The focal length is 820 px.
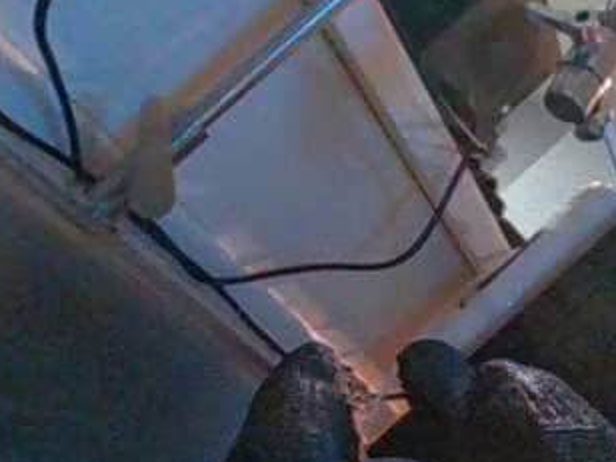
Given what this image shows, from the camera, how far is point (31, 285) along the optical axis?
1.574 ft

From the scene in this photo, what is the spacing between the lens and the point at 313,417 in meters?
0.08

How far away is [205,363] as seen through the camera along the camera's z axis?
571 mm

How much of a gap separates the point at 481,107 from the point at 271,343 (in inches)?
11.04

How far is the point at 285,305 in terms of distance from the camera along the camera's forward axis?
0.73 metres

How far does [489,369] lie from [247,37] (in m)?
0.51

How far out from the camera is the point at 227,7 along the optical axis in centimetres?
55.7

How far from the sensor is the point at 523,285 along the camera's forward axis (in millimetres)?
711

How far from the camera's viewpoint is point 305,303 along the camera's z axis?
0.74 m

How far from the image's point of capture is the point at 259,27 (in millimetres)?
574

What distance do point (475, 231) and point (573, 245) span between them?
4.19 inches

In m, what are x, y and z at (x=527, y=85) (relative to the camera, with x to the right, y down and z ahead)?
(0.203, -0.133, 0.756)

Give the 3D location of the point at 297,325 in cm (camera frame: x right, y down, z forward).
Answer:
(-1.0, 8.9, 75.1)

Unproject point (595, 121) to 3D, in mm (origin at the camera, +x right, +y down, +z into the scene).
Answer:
(144, -55, 406)

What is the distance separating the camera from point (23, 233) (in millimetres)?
463

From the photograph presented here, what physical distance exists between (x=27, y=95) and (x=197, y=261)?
0.19m

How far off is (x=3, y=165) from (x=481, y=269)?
0.53m

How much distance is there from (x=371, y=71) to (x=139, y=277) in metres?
0.23
